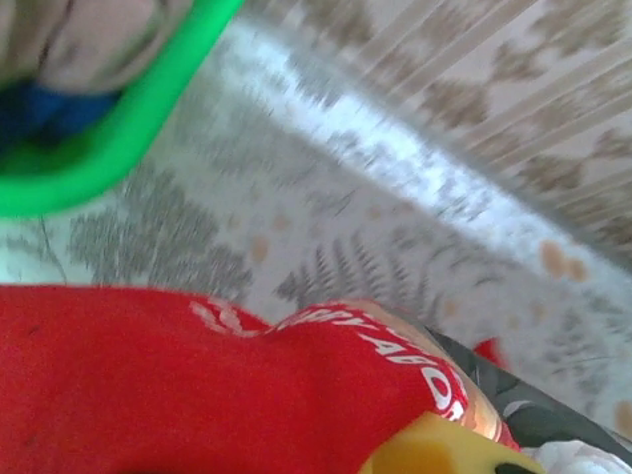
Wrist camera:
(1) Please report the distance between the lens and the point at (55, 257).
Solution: 30.6 cm
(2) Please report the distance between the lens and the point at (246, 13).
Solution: 43.4 cm
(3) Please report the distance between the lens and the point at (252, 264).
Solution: 36.9 cm
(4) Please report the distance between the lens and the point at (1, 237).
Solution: 29.5 cm
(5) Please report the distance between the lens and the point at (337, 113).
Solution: 44.6 cm
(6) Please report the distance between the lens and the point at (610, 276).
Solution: 58.8 cm
